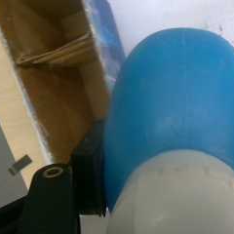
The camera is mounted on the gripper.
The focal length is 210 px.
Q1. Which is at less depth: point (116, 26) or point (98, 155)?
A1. point (98, 155)

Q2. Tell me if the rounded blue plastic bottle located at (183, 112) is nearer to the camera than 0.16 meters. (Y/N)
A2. Y

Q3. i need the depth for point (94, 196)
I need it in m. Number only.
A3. 0.079

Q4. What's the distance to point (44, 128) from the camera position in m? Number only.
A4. 0.280

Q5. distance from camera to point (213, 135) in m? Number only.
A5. 0.067

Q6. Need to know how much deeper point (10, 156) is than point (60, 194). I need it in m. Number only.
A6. 1.207

